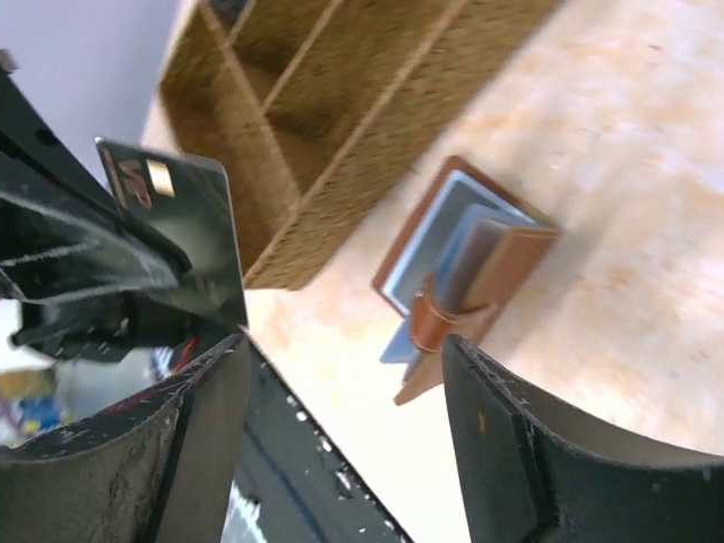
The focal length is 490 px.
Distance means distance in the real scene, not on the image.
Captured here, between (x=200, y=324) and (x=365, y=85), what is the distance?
11.30 inches

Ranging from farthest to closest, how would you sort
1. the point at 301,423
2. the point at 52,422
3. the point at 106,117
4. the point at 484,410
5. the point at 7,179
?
the point at 52,422, the point at 106,117, the point at 301,423, the point at 7,179, the point at 484,410

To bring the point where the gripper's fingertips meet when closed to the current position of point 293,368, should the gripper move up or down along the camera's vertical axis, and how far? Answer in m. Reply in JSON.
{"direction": "down", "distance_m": 0.058}

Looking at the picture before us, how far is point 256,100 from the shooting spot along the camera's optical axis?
35.7cm

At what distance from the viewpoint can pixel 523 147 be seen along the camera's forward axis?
0.905 feet

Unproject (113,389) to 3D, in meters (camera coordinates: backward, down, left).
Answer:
(-0.649, 0.159, 0.333)

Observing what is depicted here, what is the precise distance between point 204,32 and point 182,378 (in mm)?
440

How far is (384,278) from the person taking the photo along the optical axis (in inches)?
12.99

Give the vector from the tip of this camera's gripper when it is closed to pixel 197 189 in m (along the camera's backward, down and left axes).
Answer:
(-0.018, -0.050, 0.051)

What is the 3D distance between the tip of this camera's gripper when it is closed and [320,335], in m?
0.239

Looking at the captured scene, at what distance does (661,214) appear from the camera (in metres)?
0.228

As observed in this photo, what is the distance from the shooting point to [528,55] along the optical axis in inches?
10.89

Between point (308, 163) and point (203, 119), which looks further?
point (203, 119)

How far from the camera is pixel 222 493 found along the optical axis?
0.113 metres

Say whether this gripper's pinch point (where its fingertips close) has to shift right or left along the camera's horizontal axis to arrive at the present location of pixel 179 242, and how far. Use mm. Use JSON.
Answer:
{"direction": "left", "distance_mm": 66}

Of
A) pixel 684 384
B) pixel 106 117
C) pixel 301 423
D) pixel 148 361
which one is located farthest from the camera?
pixel 106 117

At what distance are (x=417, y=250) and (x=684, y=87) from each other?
0.159 meters

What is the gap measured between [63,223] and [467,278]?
0.167 metres

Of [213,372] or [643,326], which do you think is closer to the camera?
[213,372]

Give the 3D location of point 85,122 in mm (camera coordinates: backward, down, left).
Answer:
(-641, -197, 366)

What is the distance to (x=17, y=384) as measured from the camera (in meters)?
0.756

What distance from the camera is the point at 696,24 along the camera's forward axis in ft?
0.728

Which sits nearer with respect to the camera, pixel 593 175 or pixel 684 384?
pixel 684 384

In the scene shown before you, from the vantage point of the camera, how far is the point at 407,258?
31.5 centimetres

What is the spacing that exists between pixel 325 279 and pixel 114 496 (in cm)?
32.1

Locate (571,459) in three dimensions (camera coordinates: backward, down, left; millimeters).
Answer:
(-61, 24, -27)

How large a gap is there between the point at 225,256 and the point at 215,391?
85mm
